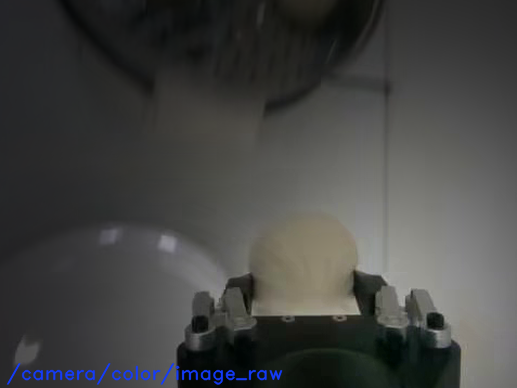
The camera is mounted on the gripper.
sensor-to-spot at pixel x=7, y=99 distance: 0.408 m
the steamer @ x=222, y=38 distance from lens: 0.347 m
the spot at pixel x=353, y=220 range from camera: 0.547 m
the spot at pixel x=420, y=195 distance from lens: 0.536 m
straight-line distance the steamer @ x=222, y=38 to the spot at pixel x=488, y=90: 0.354 m
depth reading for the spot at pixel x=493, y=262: 0.418 m
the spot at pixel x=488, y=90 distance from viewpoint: 0.447 m
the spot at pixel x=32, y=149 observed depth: 0.411 m
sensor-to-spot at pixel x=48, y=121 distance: 0.419 m
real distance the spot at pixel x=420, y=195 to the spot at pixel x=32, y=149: 0.515 m
